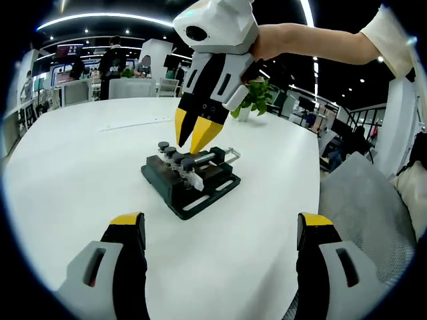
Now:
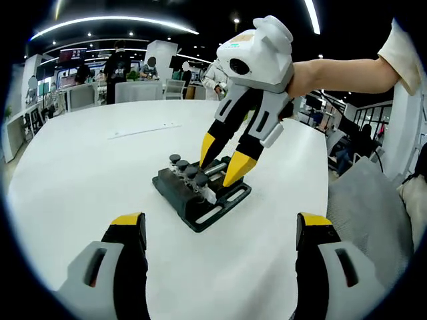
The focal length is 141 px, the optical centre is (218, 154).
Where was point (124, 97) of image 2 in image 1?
[117, 94]
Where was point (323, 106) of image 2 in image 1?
[316, 108]
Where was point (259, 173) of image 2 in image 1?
[249, 166]
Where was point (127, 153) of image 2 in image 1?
[118, 144]
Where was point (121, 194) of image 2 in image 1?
[109, 182]
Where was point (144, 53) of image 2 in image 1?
[139, 51]
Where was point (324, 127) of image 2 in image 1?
[317, 128]
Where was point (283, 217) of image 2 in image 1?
[274, 209]
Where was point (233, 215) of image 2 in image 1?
[222, 204]
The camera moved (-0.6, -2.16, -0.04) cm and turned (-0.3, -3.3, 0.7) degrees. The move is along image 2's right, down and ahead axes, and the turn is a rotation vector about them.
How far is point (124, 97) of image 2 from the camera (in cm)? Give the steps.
In image 1: (117, 94)
Lens distortion: too large to triangulate
Estimated depth ≈ 88.4 cm
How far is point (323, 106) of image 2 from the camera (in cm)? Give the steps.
In image 1: (316, 108)
Lens distortion: too large to triangulate
Estimated depth ≈ 397.2 cm
